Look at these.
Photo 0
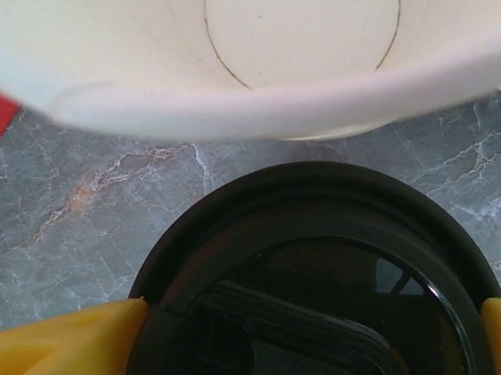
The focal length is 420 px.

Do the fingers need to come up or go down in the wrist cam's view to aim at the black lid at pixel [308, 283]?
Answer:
up
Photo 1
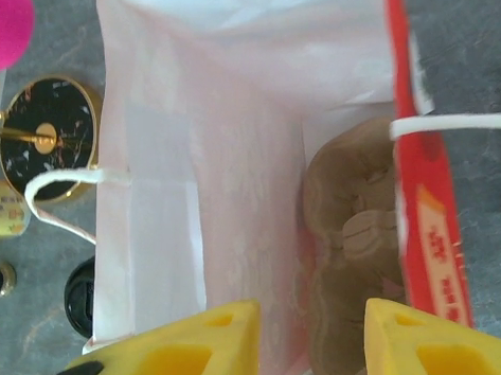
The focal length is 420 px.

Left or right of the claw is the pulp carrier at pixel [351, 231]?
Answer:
right
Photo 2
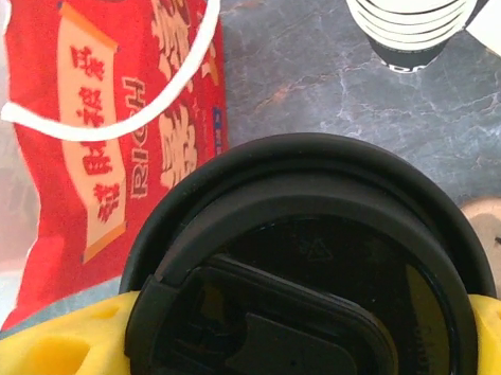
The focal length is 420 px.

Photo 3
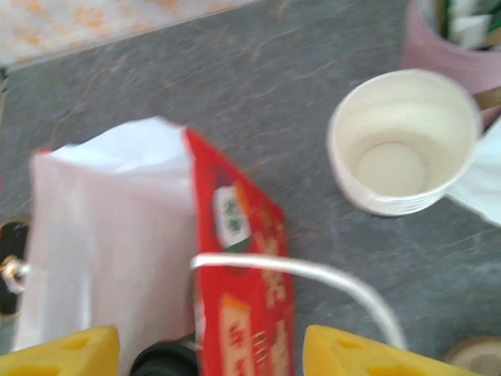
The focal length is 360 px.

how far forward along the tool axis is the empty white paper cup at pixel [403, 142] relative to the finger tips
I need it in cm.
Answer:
24.3
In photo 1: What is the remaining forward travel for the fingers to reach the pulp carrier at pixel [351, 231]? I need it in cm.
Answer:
18.9
